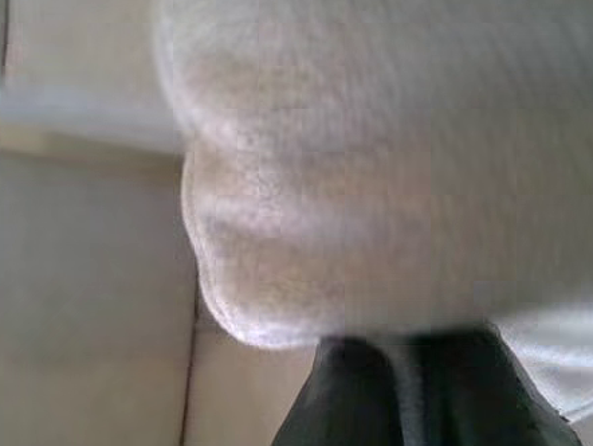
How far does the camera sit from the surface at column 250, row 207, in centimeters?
7.3 centimeters.
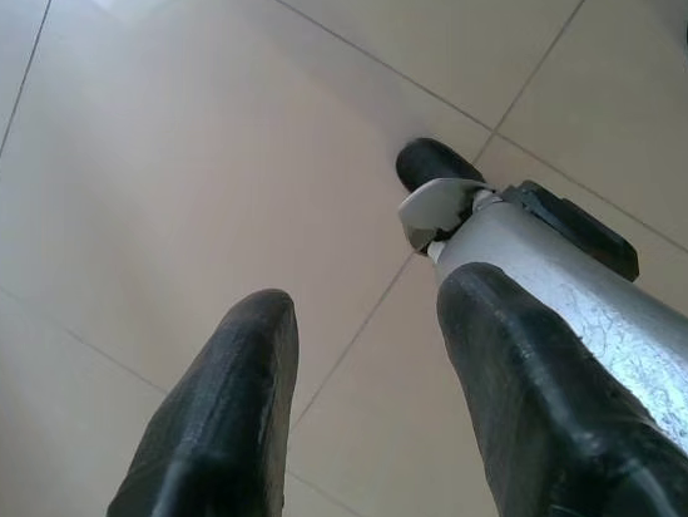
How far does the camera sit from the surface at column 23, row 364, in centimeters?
85.0 centimeters.
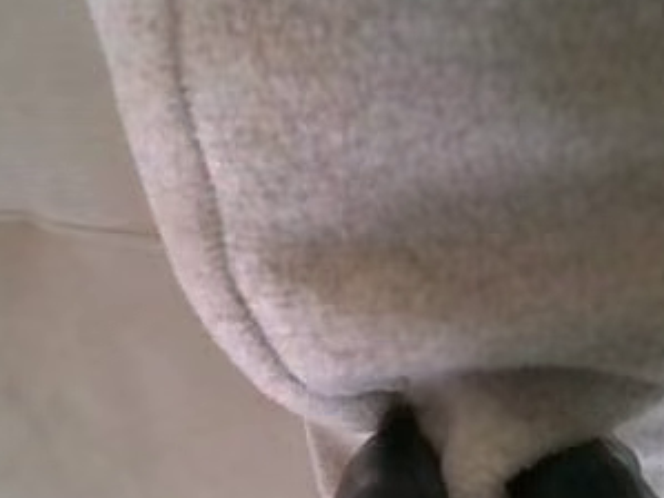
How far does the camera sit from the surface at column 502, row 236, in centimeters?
6.6 centimeters.
